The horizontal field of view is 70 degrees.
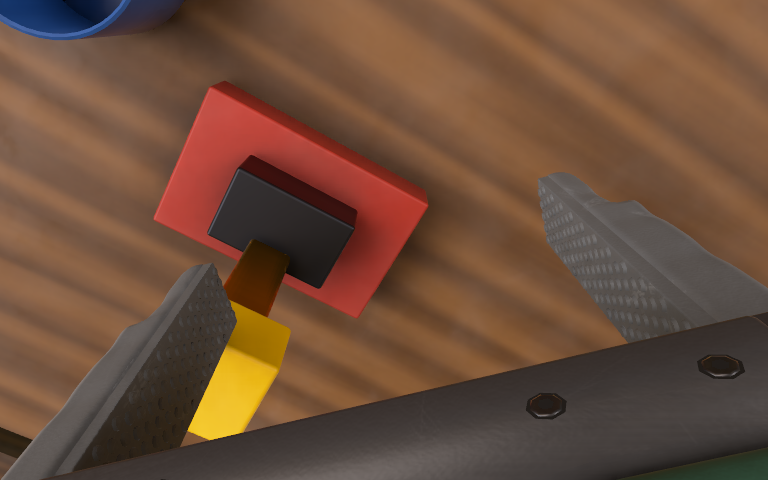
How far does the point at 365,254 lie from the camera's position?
0.34m

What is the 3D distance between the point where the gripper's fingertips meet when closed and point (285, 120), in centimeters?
16.1

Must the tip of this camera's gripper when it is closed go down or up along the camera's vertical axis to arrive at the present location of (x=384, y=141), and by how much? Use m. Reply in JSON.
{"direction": "up", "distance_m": 0.065}

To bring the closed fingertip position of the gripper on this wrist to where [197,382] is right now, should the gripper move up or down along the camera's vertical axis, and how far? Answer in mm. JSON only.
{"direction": "down", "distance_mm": 35}

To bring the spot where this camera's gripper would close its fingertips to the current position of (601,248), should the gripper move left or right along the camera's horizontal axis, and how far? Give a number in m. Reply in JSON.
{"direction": "right", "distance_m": 0.052}

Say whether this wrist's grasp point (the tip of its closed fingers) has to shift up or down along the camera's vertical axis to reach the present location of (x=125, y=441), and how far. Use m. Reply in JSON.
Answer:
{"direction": "down", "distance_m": 0.038}

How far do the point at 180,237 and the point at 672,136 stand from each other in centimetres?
31.9

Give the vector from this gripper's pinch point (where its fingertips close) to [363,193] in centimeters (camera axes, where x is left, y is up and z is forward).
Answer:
(1.1, 3.1, 13.5)

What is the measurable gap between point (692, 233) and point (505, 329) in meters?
0.14

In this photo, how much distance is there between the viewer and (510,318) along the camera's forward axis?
1.268 ft

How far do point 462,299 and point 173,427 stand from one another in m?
0.27

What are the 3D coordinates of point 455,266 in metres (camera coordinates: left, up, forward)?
(-0.048, -0.018, 0.371)

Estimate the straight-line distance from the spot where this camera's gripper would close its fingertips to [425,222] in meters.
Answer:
0.18

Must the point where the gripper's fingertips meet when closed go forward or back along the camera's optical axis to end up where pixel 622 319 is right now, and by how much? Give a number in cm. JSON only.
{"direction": "back", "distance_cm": 6.1}

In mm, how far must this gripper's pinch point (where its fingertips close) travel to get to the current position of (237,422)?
89

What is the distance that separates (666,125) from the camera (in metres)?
0.33

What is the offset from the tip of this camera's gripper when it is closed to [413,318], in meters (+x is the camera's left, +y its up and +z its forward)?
(-0.022, -0.051, 0.202)

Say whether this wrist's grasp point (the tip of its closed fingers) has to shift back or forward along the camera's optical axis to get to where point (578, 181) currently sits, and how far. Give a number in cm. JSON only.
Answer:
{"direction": "back", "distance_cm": 2.2}

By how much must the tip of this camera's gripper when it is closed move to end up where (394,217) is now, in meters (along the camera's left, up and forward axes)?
(-0.007, 0.018, 0.140)

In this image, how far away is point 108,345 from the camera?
1.306ft
